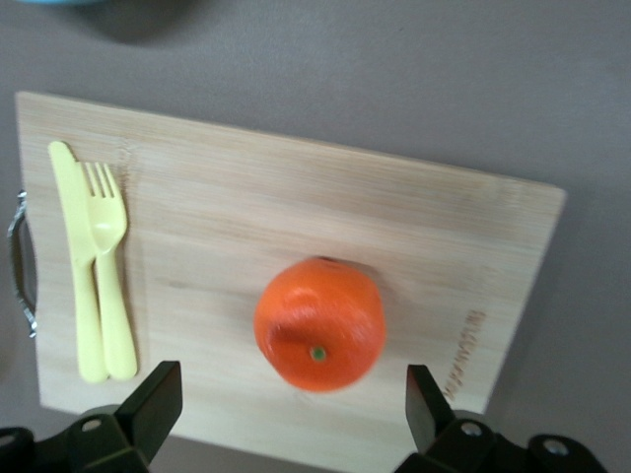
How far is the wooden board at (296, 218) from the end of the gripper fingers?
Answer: Roughly 0.105 m.
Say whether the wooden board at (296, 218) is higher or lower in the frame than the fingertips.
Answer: Higher.
